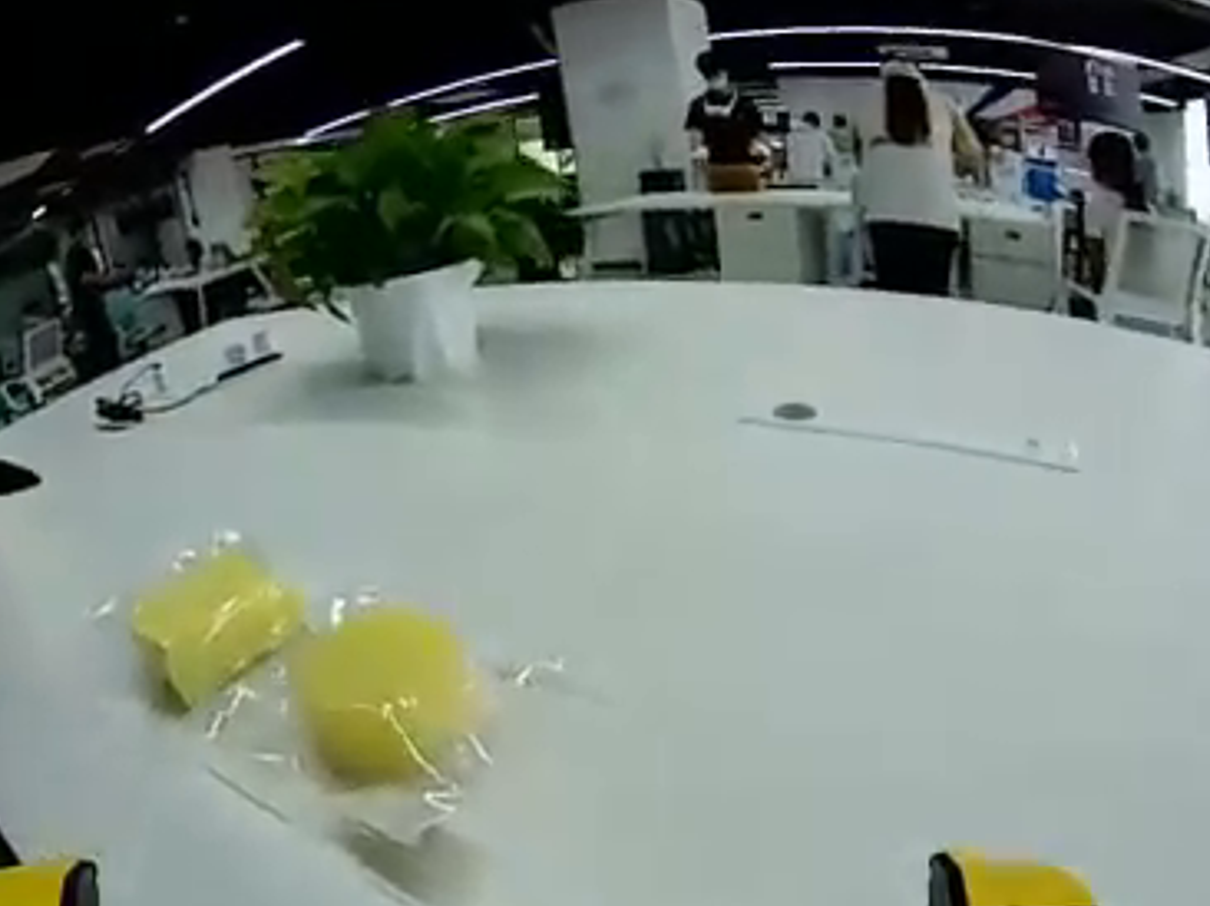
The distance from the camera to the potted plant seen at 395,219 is 62.7 centimeters.
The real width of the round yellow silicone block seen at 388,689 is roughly 7.5 centimeters.
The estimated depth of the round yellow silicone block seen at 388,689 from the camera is 28.0 centimeters.
